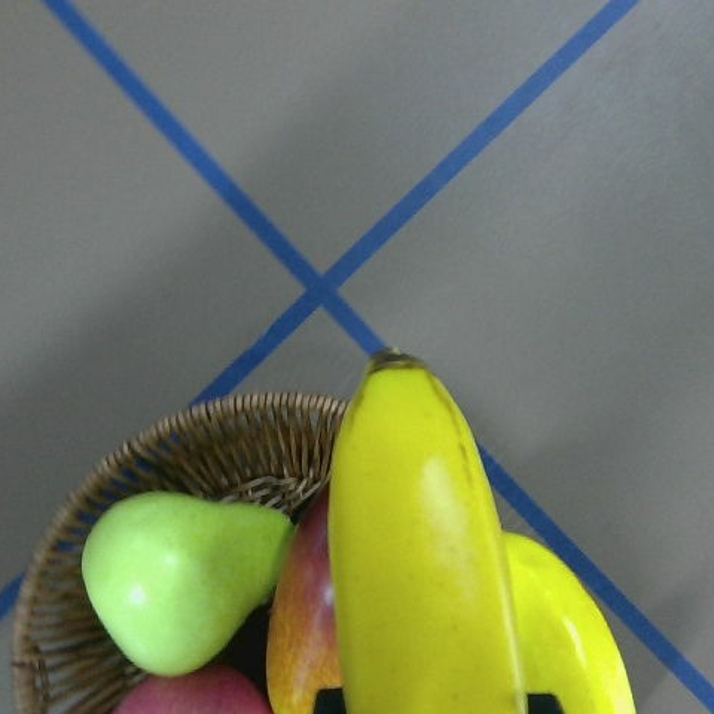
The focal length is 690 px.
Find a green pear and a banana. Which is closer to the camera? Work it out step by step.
Green pear: pixel (179, 565), depth ≈ 28.6 cm
Banana: pixel (427, 646), depth ≈ 12.5 cm
Compare the depths: 12.5 < 28.6
Closer to the camera: banana
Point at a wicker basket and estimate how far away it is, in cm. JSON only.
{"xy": [252, 446], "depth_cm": 32.3}
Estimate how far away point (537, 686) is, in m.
0.256
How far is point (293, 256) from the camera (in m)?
0.351
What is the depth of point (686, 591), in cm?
36.0
